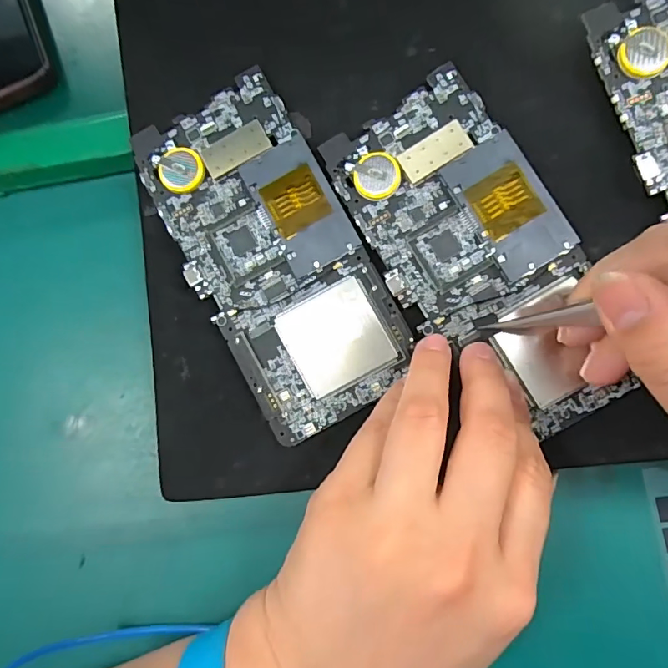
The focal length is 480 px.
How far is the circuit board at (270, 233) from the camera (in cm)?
21.0
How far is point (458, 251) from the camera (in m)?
0.197
